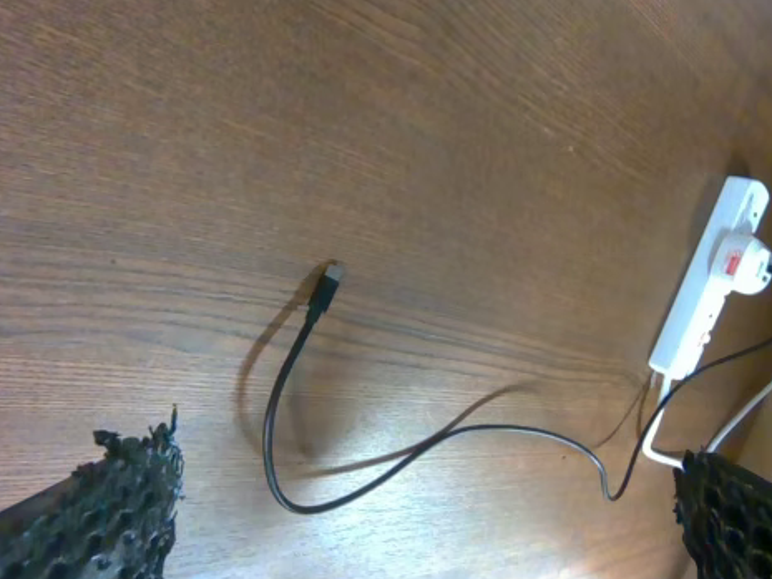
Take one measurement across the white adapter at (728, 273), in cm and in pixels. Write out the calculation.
Actual size ≈ 20.1 cm
Opposite edges: (683, 377), (765, 189)
Size in the image = sqrt((765 - 683)^2 + (377 - 189)^2) = 205 px
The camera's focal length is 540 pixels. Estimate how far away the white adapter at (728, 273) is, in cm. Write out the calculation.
Distance = focal length * actual size / size in the image = 540 * 20.1 / 205 = 52.9 cm
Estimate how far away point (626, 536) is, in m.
0.663
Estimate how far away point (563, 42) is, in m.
0.336
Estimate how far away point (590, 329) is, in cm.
46.0
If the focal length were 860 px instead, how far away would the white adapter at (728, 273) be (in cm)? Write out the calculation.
Distance = focal length * actual size / size in the image = 860 * 20.1 / 205 = 84.3 cm
